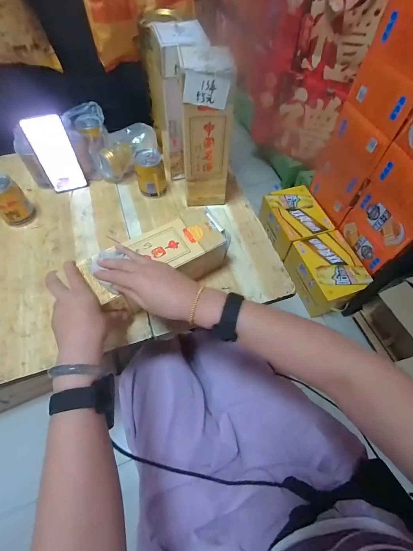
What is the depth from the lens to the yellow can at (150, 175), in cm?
63.9
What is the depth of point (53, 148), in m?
0.599
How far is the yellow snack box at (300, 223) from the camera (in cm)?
123.7
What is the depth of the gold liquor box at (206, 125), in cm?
56.1
